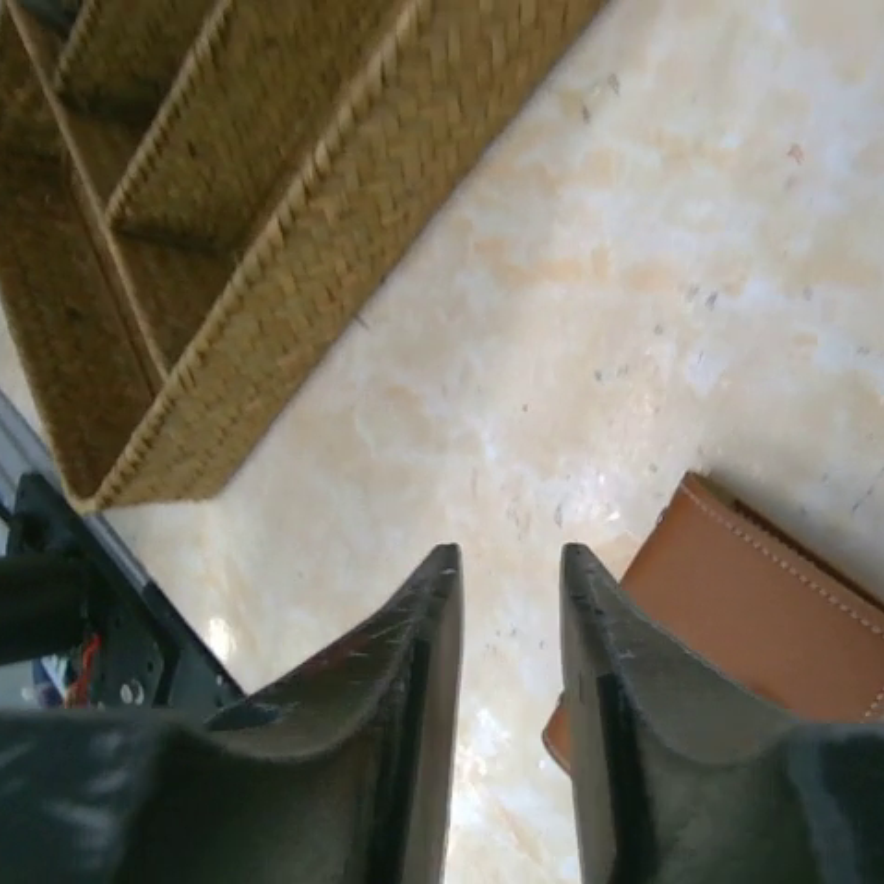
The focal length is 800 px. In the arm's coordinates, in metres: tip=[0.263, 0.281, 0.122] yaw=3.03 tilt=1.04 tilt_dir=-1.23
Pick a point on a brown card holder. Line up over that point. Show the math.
Brown card holder: pixel (807, 641)
Spot straight below the gripper: (713, 528)
Error right in the image ≈ 0.026 m
Error up in the image ≈ -0.028 m
Image right, in the arm's axes = (cos(yaw), sin(yaw)) = (cos(3.03), sin(3.03)) = (-0.994, 0.111)
Image up, in the arm's axes = (-sin(yaw), cos(yaw)) = (-0.111, -0.994)
Move = error right * image right + error up * image up = 0.026 * (-0.994, 0.111) + (-0.028) * (-0.111, -0.994) = (-0.023, 0.031) m
Target = tip + move = (0.263, 0.281) + (-0.023, 0.031) = (0.240, 0.312) m
Length of the move = sqrt((-0.023)^2 + 0.031^2) = 0.039 m
Lined up before the move (within 0.02 m)? 0.039 >= 0.02, so no
